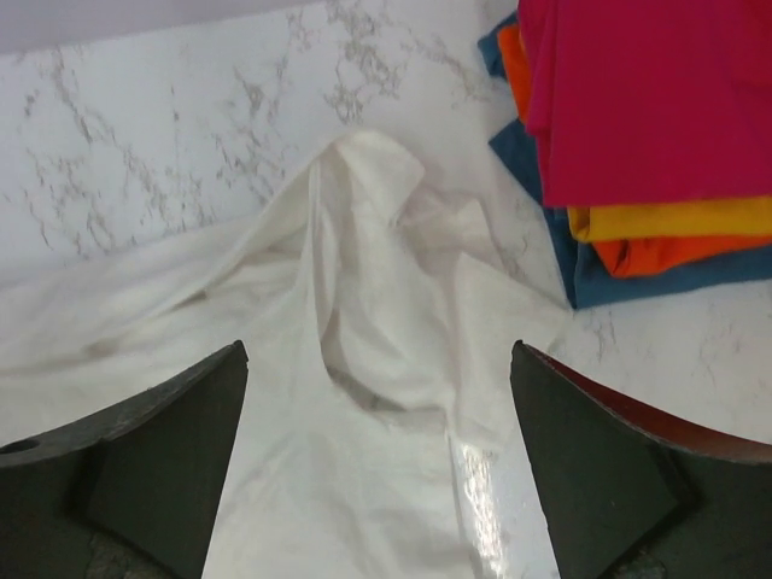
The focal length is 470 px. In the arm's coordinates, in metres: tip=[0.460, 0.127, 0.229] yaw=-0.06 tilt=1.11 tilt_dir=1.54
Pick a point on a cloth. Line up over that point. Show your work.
Cloth: at (374, 308)
Where the gripper would land: (396, 385)
Gap right in the picture ≈ -0.017 m
Gap up in the picture ≈ 0.059 m
Picture right, in the arm's axes = (cos(yaw), sin(yaw)) = (cos(-0.06), sin(-0.06)) = (0.998, -0.060)
Picture up, in the arm's axes = (-sin(yaw), cos(yaw)) = (0.060, 0.998)
Move = gap right × picture right + gap up × picture up = -0.017 × (0.998, -0.060) + 0.059 × (0.060, 0.998) = (-0.013, 0.060) m
Goal = tip + move = (0.460, 0.127) + (-0.013, 0.060) = (0.447, 0.187) m
Distance to move = √((-0.013)² + 0.060²) = 0.061 m
Lined up before the move (within 0.02 m)? 0.061 ≥ 0.02, so no
